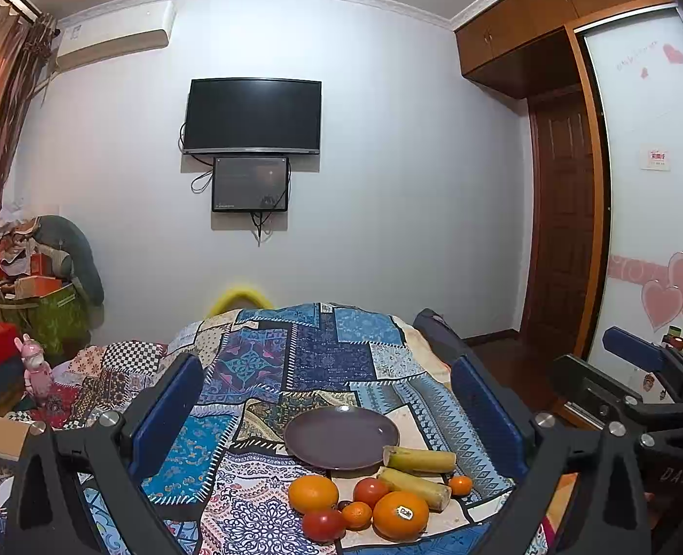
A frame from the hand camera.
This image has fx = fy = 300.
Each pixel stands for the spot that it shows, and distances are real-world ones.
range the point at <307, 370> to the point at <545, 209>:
85.2 in
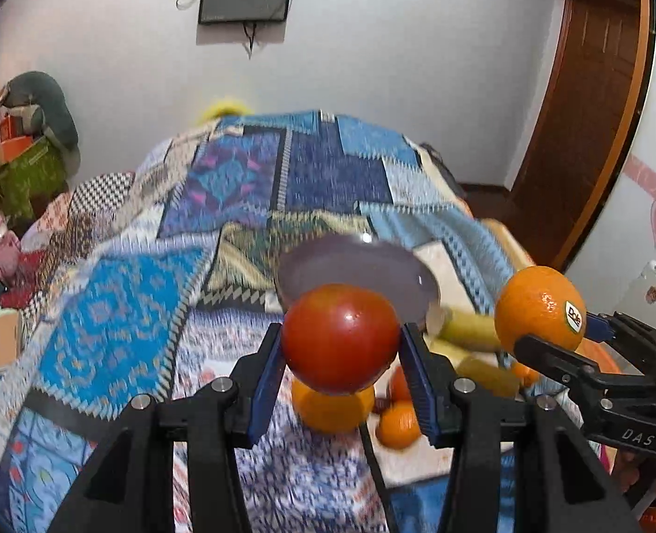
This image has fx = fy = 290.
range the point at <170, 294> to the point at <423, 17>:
65.7 in
